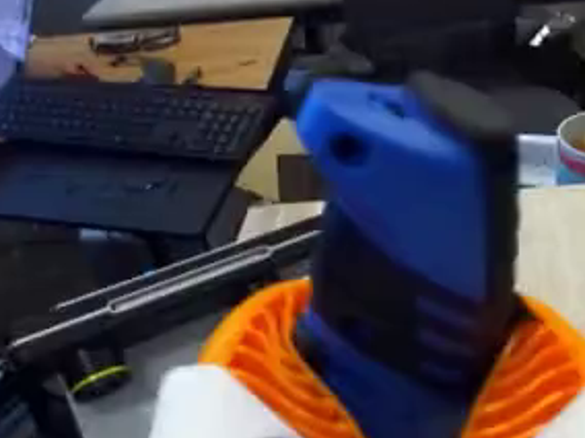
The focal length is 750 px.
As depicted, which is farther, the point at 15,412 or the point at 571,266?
the point at 571,266

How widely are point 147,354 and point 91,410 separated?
2.7 cm

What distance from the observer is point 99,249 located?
1.532 metres

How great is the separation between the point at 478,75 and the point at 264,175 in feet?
3.502

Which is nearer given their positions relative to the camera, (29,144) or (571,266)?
(571,266)

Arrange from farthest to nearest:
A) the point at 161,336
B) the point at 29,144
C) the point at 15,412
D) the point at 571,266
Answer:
the point at 29,144 → the point at 571,266 → the point at 15,412 → the point at 161,336

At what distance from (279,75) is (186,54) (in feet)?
0.847

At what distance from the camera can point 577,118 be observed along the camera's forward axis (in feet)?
3.194

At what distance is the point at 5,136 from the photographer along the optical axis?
46.45 inches

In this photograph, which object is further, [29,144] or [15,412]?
[29,144]

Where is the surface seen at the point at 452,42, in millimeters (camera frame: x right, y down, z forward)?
(434, -482, 2034)

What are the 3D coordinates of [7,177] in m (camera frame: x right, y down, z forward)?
(-0.394, -0.056, 1.131)

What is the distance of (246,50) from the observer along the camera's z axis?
5.867 ft

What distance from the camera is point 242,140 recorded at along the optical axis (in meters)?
1.045

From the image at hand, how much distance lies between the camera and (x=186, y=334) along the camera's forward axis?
294 mm

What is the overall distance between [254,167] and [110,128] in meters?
0.231

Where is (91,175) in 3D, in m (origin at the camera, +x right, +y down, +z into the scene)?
(-0.271, -0.058, 1.091)

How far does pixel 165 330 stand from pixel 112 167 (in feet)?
2.746

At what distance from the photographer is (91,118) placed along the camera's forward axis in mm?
1152

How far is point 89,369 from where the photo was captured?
0.275 metres

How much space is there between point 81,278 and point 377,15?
129.3 cm

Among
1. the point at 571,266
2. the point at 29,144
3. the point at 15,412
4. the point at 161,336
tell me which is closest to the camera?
the point at 161,336

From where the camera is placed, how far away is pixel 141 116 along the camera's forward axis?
44.40 inches
